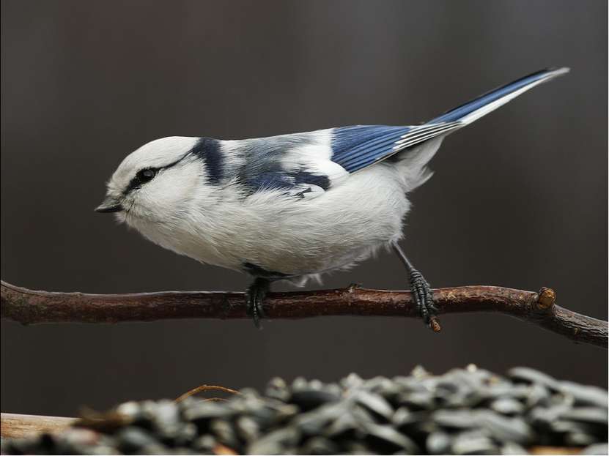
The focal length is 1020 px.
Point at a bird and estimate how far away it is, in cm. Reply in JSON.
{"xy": [289, 195], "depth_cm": 26.7}
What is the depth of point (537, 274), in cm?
31.5
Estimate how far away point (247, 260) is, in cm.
26.8
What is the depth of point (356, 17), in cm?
31.2
